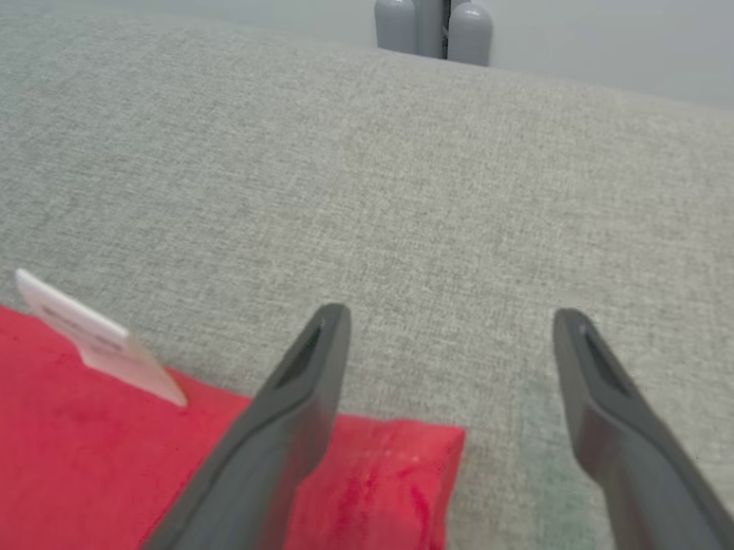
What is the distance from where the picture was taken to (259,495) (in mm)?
69

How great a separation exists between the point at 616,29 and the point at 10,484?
0.49m

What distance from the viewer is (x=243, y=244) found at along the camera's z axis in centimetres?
14.9

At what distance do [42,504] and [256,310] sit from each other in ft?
0.19

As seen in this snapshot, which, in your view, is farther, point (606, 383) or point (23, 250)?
point (23, 250)

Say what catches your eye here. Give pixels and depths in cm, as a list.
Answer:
- white label (101, 341): 10.3 cm

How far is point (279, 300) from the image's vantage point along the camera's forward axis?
0.449 feet

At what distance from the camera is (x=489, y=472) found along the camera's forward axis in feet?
0.35

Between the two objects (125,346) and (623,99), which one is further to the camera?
(623,99)

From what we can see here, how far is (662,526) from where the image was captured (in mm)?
58

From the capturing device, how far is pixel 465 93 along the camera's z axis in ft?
0.65

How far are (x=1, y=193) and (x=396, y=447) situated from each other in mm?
140

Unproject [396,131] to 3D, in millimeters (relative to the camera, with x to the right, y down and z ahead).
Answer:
(11, -50, 181)

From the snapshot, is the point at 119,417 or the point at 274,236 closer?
the point at 119,417

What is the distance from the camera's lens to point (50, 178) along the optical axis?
0.560ft

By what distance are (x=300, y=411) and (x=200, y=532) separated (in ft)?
0.07

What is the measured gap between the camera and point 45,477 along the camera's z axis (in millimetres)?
110

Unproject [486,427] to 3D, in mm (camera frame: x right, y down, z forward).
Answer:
(26, 34, 112)
